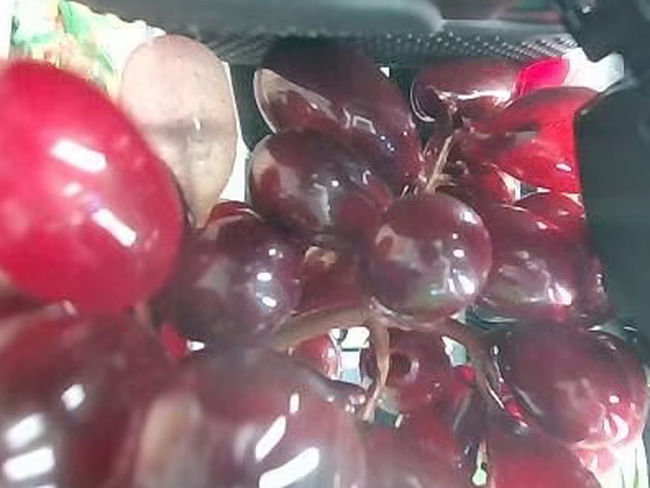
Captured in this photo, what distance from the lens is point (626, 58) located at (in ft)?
0.17

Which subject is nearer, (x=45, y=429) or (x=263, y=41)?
(x=45, y=429)

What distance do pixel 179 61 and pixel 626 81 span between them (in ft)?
0.20

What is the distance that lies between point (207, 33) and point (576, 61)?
71 millimetres

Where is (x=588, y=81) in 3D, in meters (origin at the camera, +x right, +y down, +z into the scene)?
(0.052, -0.032, 0.092)

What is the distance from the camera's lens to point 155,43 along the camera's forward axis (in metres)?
0.08

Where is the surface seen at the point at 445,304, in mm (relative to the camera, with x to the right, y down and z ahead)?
(16, 8, 66)

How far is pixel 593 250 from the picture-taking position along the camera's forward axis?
70 millimetres

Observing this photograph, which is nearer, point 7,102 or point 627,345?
point 7,102

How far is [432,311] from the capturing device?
0.217ft

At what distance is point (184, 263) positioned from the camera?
64mm

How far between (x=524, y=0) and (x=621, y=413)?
0.06 meters

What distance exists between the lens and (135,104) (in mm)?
79

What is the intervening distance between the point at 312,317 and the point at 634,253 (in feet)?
0.15

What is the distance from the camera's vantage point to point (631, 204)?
59mm

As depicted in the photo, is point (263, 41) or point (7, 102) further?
point (263, 41)

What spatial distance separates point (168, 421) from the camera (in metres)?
0.05

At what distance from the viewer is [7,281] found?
5.1 centimetres

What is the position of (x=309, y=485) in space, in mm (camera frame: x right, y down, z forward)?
(-1, 24, 52)
